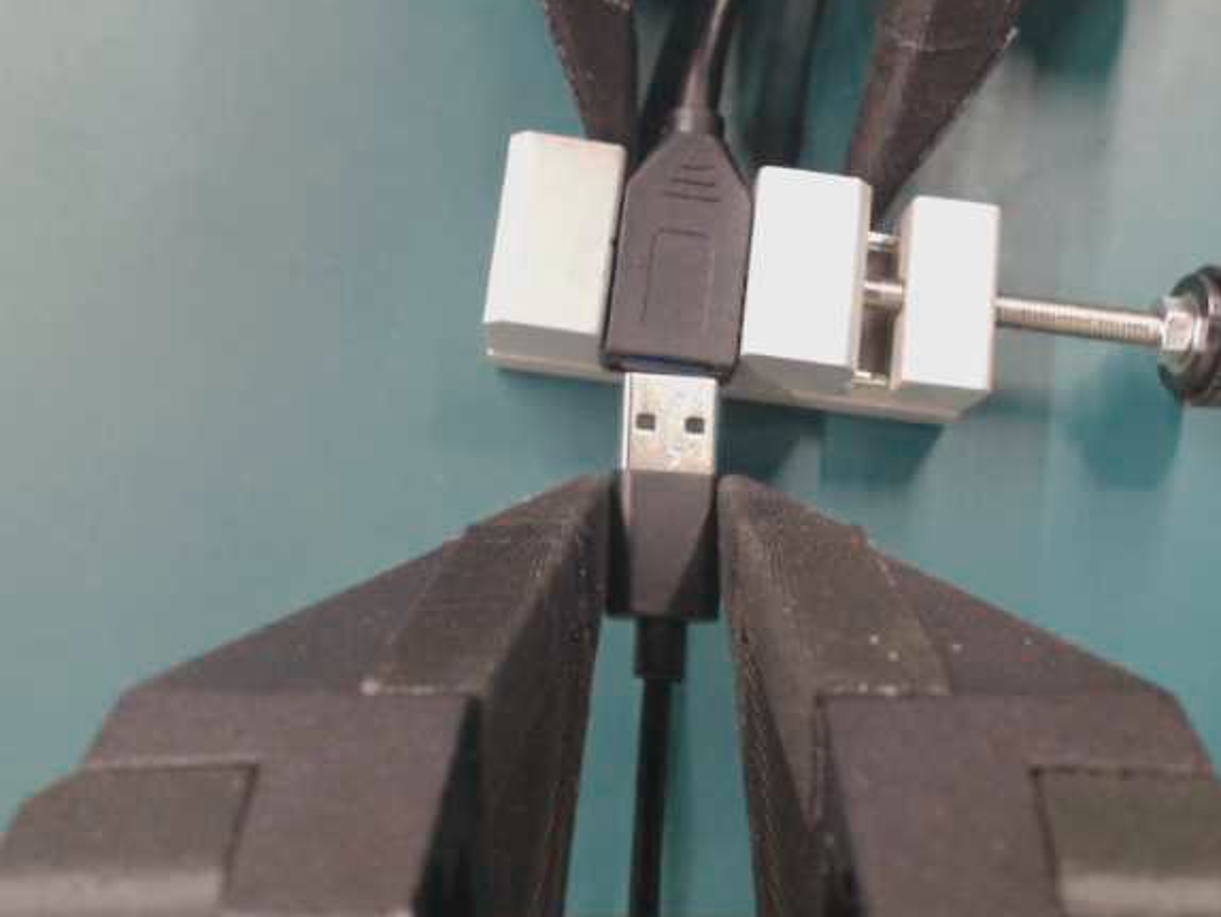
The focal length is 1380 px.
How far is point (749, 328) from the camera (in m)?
0.163
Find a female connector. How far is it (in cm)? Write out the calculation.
Location: (677, 269)
Edges: (668, 368), (693, 131)
Apparent span = √((693 − 668)² + (368 − 131)²) = 238 px
True span ≈ 2.9 cm
Distance = focal length × true span ÷ apparent span = 1380 × 2.9 ÷ 238 = 16.8 cm
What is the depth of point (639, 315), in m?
0.163
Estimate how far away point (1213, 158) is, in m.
0.199
